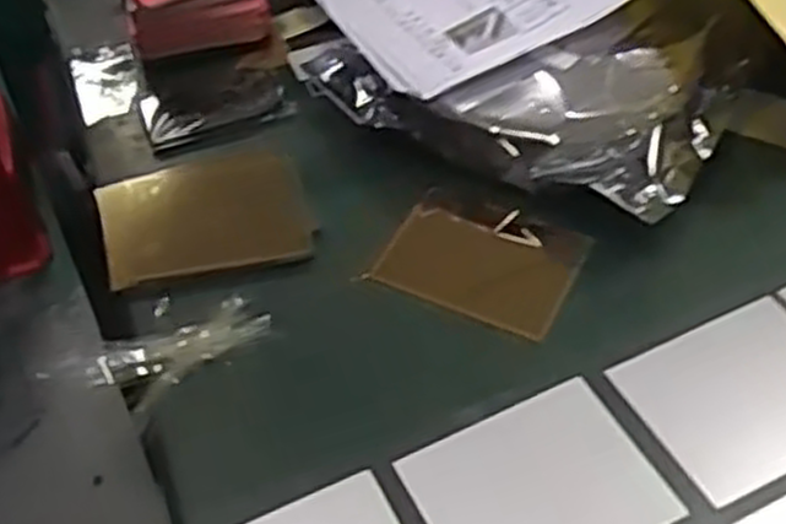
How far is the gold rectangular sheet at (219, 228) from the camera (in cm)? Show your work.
Edge pixels: (102, 235), (307, 200)
True size ≈ 11.9 cm
Apparent size = √((307 − 102)² + (235 − 200)²) = 208 px
Focal length ≈ 970 px
Distance from the camera = focal length × true size / apparent size = 970 × 11.9 / 208 = 55.5 cm
